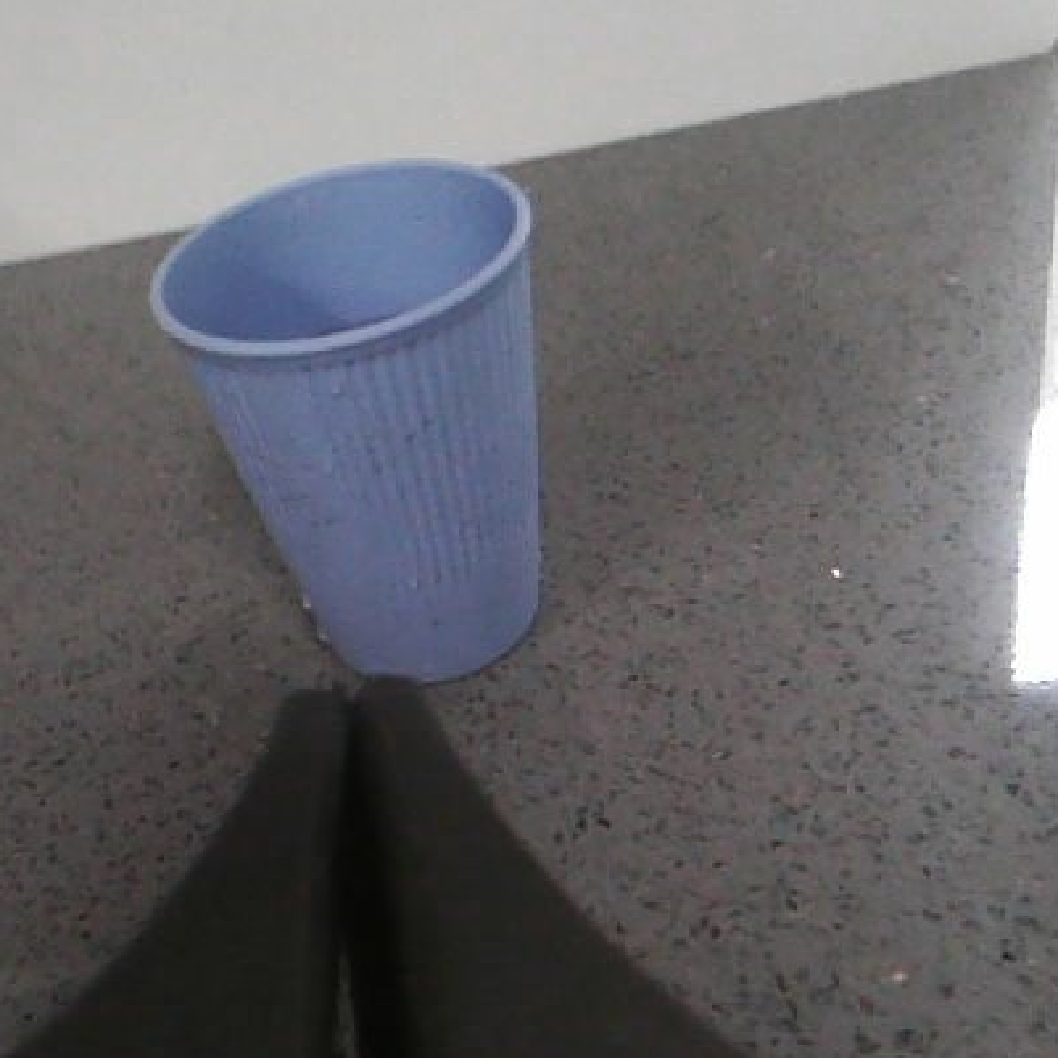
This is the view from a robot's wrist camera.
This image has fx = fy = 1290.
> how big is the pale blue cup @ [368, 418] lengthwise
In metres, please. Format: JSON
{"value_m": 0.118}
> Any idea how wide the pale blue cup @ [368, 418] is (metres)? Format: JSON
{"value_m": 0.069}
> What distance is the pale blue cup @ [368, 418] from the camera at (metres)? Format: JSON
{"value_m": 0.251}
